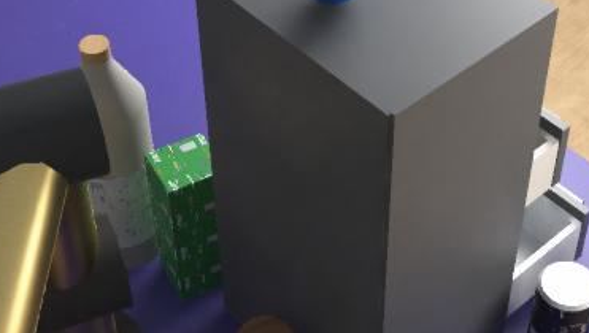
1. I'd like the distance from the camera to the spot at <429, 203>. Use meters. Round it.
I'd estimate 1.1 meters.
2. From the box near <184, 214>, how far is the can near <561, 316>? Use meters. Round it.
That's roughly 0.4 meters.
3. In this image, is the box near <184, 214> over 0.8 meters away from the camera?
Yes.
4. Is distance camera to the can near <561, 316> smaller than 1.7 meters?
Yes.
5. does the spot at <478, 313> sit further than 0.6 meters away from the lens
Yes.
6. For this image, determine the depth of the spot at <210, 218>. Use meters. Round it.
Roughly 1.4 meters from the viewpoint.
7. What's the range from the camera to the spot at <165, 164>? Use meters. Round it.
1.3 meters.
